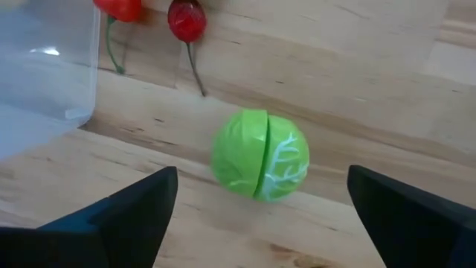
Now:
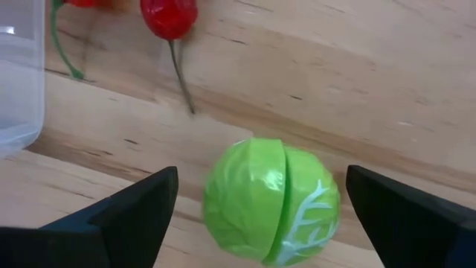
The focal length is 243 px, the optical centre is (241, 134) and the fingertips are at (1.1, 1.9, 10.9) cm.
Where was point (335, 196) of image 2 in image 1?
[302, 144]
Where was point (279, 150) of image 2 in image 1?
[263, 115]
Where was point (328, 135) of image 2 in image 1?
[305, 110]
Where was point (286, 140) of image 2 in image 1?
[273, 113]
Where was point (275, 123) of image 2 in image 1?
[265, 101]
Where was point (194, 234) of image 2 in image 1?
[205, 193]
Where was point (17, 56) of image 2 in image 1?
[78, 59]
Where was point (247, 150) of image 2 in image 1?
[241, 116]
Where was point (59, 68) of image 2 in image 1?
[108, 66]
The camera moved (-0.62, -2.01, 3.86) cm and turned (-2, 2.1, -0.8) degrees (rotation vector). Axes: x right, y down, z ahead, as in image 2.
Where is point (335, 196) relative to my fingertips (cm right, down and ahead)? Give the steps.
Same point in image 1: (302, 144)
Lens distortion: small
Corrected for the turn = (302, 144) rotated by (2, -2.1, 0.8) degrees = (292, 136)
Shift in y = 136 − 196 = -60 px
Pixels from centre = 136 − 134 = 2 px
Depth = (focal length × move down − pixels from centre × move ahead) / shift = (243 × (-2.01) − 2 × 3.86) / (-60) = (-488.43 − 7.72) / (-60) = -496.15 / (-60) = 8.3 cm
Right of the camera = (x − centre x) × depth / focal length = (335 − 241) × 8.3 / 243 = 3.2 cm
Down from the camera = (y − centre y) × depth / focal length = (196 − 134) × 8.3 / 243 = 2.1 cm
From the fingertips = (right, down, depth) − fingertips = (3.2, 2.1, 8.3) − (1.1, 1.9, 10.9) = (2.1, 0.2, -2.6) cm
Between the fingers? maybe
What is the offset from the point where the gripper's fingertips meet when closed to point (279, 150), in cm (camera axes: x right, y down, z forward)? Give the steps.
Same point in image 1: (263, 115)
Lens distortion: small
Corrected for the turn = (263, 115) rotated by (2, -2.1, 0.8) degrees = (254, 107)
Shift in y = 107 − 150 = -43 px
Pixels from centre = 107 − 134 = -27 px
Depth = (focal length × move down − pixels from centre × move ahead) / shift = (243 × (-2.01) − (-27) × 3.86) / (-43) = (-488.43 − (-104.22)) / (-43) = -384.21 / (-43) = 8.9 cm
Right of the camera = (x − centre x) × depth / focal length = (279 − 241) × 8.9 / 243 = 1.4 cm
Down from the camera = (y − centre y) × depth / focal length = (150 − 134) × 8.9 / 243 = 0.6 cm
From the fingertips = (right, down, depth) − fingertips = (1.4, 0.6, 8.9) − (1.1, 1.9, 10.9) = (0.3, -1.3, -2.0) cm
Between the fingers? no
